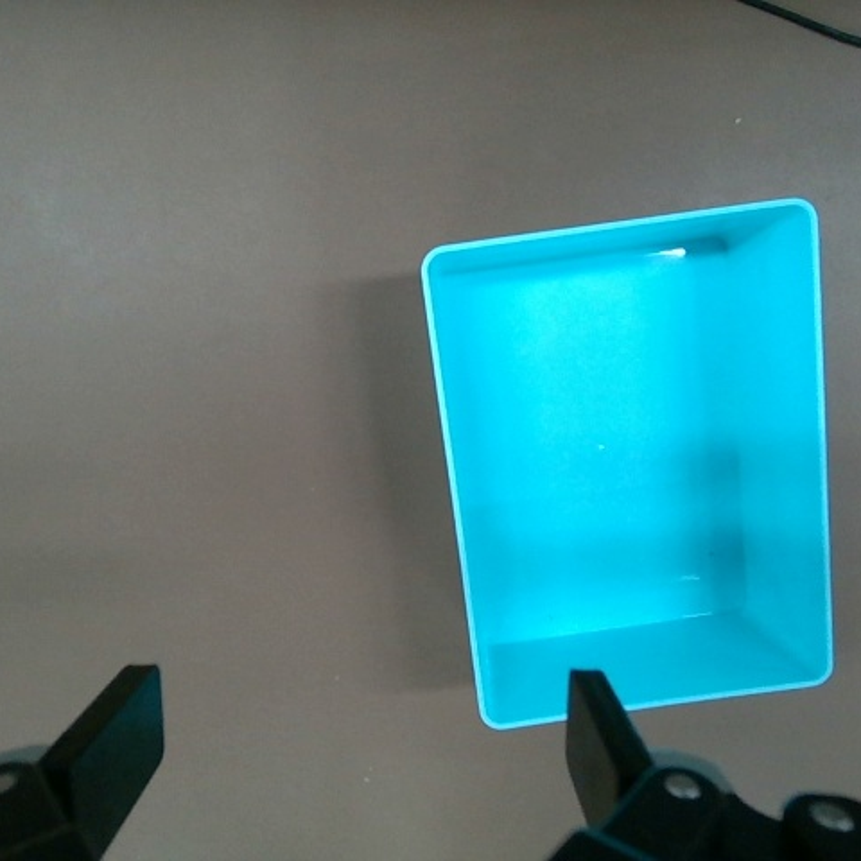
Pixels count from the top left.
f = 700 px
> How far ahead, along the approach direction, is the teal bin located at <630, 366> from the gripper fingers?
A) 10.8 cm
B) 36.3 cm
C) 66.6 cm
D) 19.8 cm
B
> Calculate the tool-frame translation, excluding approach, that aligns the gripper with the teal bin located at <630, 366>.
A) right 17.4 cm and up 6.8 cm
B) left 17.4 cm and up 6.8 cm
C) left 17.4 cm and down 6.8 cm
D) right 17.4 cm and down 6.8 cm
A
